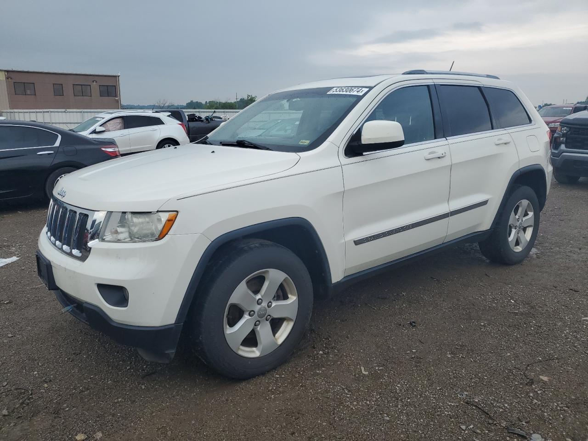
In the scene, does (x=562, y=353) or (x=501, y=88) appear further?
(x=501, y=88)

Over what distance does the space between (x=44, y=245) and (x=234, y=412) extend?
1.62 meters

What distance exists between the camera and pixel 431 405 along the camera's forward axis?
2.68 meters

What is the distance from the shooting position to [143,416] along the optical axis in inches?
104

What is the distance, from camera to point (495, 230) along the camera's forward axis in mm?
4578

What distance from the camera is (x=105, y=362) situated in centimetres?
318

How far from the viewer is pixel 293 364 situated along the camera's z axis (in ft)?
10.3

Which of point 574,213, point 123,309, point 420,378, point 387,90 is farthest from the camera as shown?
point 574,213

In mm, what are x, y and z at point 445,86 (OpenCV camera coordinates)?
(1310, -1156, 4156)

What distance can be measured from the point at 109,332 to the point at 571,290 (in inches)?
153

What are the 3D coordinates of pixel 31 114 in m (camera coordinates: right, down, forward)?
(-13.10, -5.32, 24.08)

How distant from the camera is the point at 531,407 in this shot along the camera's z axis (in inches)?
104

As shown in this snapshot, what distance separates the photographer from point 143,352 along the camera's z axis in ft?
8.67

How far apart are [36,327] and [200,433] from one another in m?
1.91

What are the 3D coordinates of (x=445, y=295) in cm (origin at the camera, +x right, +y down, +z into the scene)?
(134, 66, 425)

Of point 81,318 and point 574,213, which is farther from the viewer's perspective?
point 574,213

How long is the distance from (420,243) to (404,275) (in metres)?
1.00

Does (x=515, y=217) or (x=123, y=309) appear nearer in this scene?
(x=123, y=309)

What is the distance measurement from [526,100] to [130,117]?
10.0m

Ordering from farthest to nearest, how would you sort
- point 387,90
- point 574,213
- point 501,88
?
point 574,213
point 501,88
point 387,90

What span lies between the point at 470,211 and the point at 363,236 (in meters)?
1.32

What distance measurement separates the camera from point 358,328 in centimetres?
363

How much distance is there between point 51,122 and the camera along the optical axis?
23.9m
